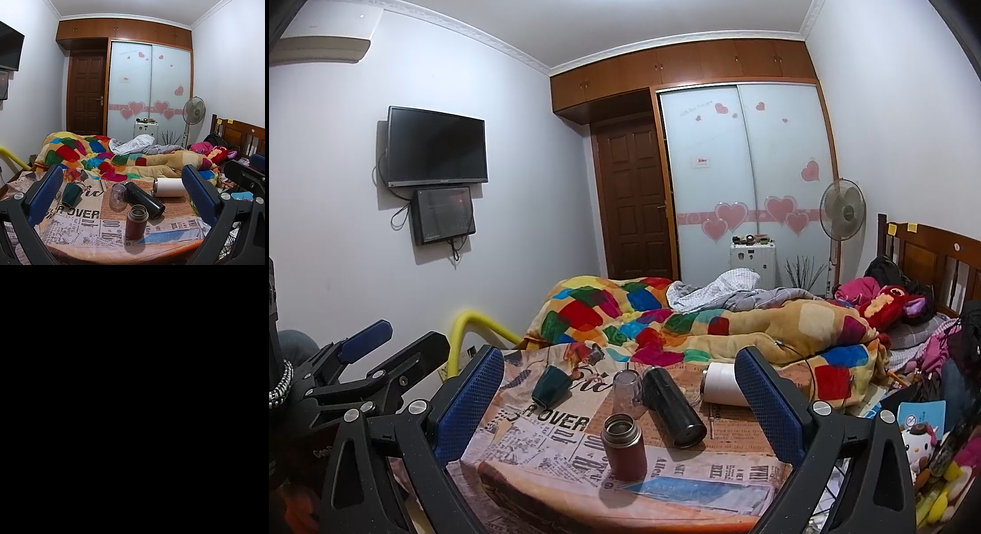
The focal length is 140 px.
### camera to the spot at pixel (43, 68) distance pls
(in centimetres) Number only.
177

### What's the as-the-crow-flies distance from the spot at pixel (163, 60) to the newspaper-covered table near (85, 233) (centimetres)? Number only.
257

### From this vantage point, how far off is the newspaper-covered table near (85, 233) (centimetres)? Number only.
36

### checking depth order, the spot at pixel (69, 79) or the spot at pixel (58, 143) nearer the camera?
spot at pixel (58, 143)

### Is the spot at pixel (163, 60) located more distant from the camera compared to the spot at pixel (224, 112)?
Yes

